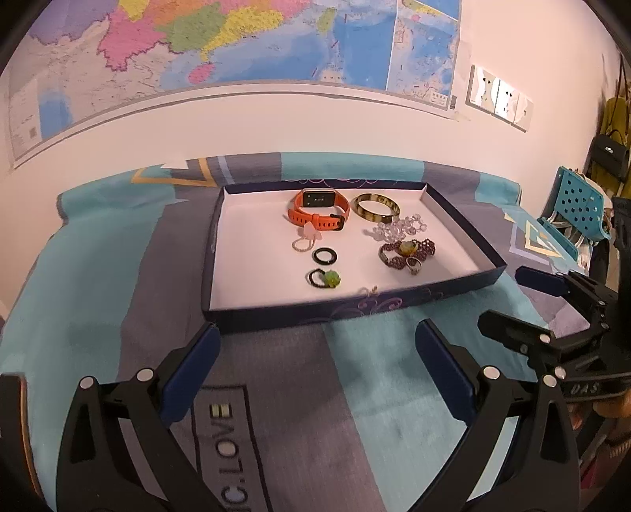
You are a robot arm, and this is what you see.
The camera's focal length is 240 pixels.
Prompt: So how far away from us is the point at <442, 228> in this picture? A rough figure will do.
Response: The depth is 30 cm.

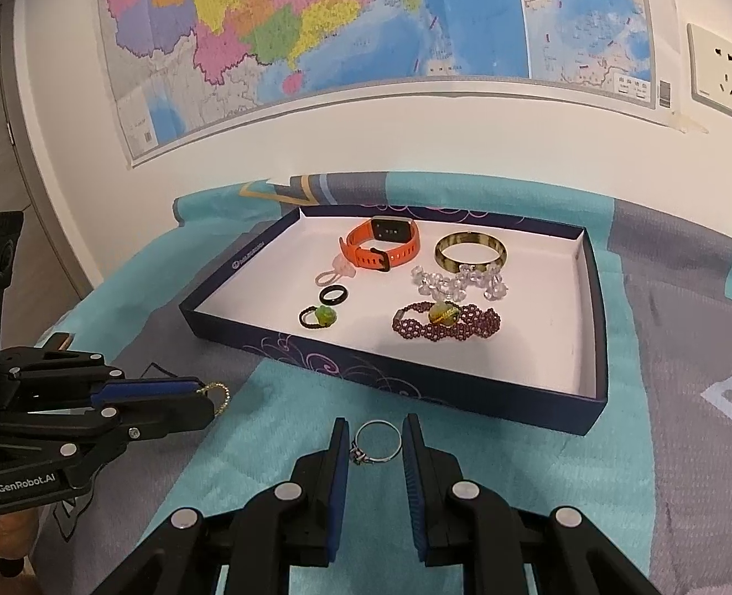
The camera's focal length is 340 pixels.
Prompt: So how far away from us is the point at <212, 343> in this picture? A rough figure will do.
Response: The depth is 25 cm.

